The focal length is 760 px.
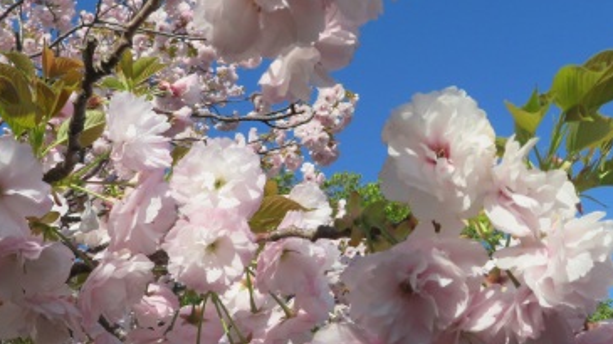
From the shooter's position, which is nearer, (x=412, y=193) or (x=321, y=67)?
(x=412, y=193)

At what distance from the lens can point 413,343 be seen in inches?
45.9

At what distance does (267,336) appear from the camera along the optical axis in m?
1.69

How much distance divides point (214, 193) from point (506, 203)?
531mm

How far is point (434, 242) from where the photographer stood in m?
1.13

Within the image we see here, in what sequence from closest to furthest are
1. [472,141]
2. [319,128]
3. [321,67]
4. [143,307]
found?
[472,141]
[321,67]
[143,307]
[319,128]

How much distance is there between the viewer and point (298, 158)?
988 centimetres

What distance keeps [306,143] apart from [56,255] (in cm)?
814

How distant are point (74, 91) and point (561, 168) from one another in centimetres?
95

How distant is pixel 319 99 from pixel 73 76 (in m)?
7.64

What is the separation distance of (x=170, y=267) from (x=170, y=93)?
137 inches

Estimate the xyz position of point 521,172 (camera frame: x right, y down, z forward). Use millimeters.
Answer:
(311, 0, 1082)

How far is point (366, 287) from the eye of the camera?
1166 mm

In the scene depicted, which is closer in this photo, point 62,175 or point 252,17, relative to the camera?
point 252,17

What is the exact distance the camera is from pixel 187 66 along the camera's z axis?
29.6 feet

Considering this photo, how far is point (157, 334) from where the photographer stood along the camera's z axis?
5.68ft

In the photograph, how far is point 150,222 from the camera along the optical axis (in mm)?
1356

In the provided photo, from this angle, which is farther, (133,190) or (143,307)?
(143,307)

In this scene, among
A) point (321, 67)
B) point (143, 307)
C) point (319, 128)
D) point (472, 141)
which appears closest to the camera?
point (472, 141)

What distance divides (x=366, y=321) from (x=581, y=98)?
0.48 metres

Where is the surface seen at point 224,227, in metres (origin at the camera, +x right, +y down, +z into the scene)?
(-0.15, 0.10, 1.35)

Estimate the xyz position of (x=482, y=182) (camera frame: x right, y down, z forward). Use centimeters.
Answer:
(26, 1, 111)

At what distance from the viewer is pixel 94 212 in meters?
1.60
